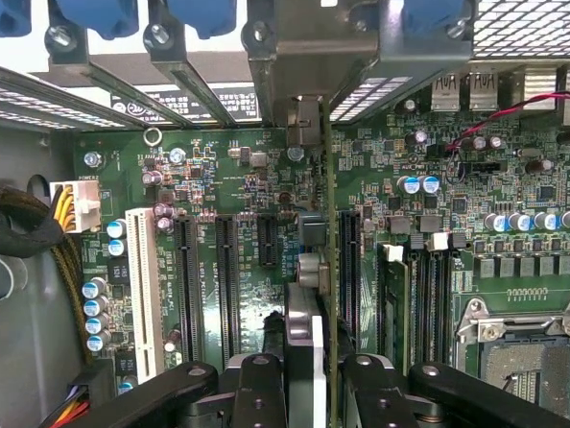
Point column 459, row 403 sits 3.5 inches from the camera.
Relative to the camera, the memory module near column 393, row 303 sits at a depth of 7.1 inches.
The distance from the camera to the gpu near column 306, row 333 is 4.6 inches.
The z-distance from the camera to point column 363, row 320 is 7.7 inches.
